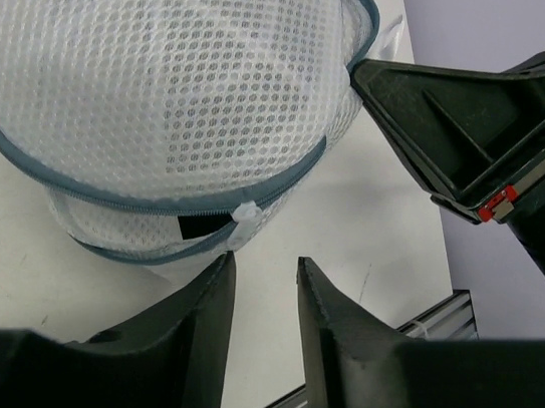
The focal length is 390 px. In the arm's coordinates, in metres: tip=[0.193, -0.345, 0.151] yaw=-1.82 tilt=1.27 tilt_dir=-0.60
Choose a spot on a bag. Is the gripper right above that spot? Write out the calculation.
Bag: pixel (169, 102)
Going straight down, the gripper lands at: (105, 277)
Error right in the picture ≈ -0.040 m, after correcting for the viewing angle (in raw pixels, the point is right of the landing spot)
Error up in the picture ≈ 0.054 m
Picture right, in the arm's axes = (cos(yaw), sin(yaw)) = (cos(-1.82), sin(-1.82)) = (-0.247, -0.969)
Picture up, in the arm's axes = (-sin(yaw), cos(yaw)) = (0.969, -0.247)
Move = error right × picture right + error up × picture up = -0.040 × (-0.247, -0.969) + 0.054 × (0.969, -0.247) = (0.062, 0.025) m
New position = tip + move = (0.193, -0.345) + (0.062, 0.025) = (0.255, -0.320) m
Distance to move = √(0.062² + 0.025²) = 0.067 m
Lined up (within 0.02 m)? 0.067 ≥ 0.02, so no
